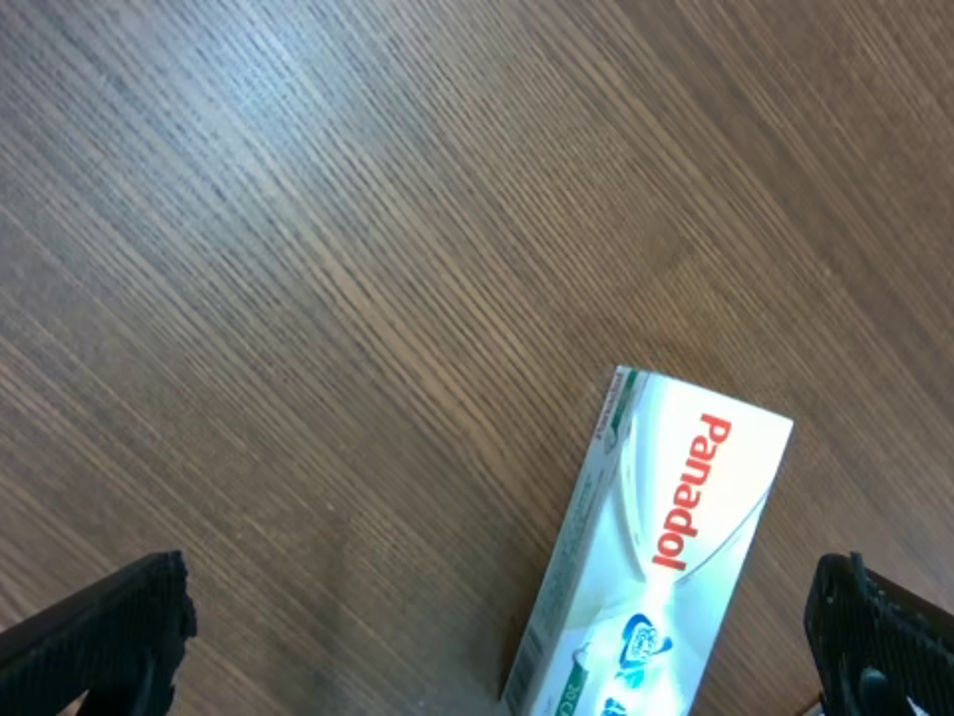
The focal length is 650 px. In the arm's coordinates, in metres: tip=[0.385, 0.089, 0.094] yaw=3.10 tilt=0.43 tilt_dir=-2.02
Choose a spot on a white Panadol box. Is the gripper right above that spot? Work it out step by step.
White Panadol box: pixel (684, 456)
Where the gripper would land: (437, 447)
Gap right in the picture ≈ 0.070 m
Gap up in the picture ≈ 0.000 m
Picture right, in the arm's axes = (cos(yaw), sin(yaw)) = (cos(3.10), sin(3.10)) = (-0.999, 0.042)
Picture up, in the arm's axes = (-sin(yaw), cos(yaw)) = (-0.042, -0.999)
Move = gap right · picture right + gap up · picture up = 0.070 · (-0.999, 0.042) + 0.000 · (-0.042, -0.999) = (-0.070, 0.003) m
Target = tip + move = (0.385, 0.089) + (-0.070, 0.003) = (0.315, 0.092) m
Distance to move = √((-0.070)² + 0.003²) = 0.070 m
Lined up (within 0.02 m)? 0.070 ≥ 0.02, so no
